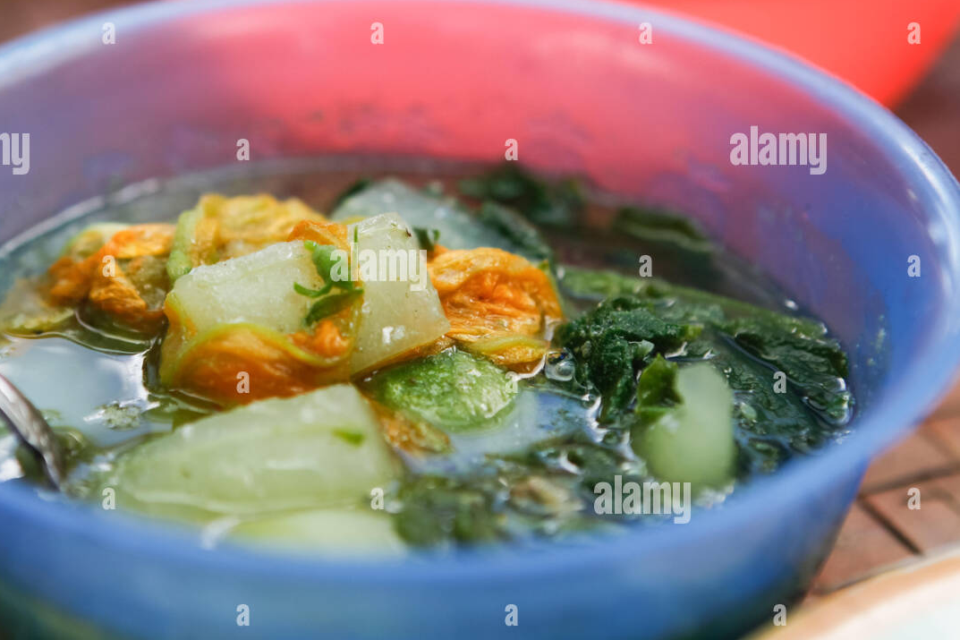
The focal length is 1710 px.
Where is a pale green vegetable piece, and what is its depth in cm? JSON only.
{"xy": [262, 457], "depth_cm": 27.6}
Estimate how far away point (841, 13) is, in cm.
39.2
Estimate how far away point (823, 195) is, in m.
0.332
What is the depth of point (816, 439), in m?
0.304
